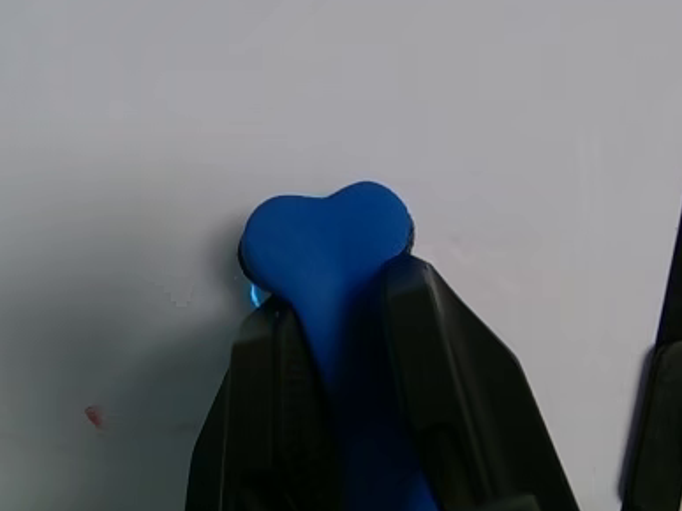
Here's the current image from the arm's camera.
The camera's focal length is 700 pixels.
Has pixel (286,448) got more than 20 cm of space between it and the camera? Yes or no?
no
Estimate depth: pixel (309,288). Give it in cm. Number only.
12.2
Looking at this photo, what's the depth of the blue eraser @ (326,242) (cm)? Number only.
12.7
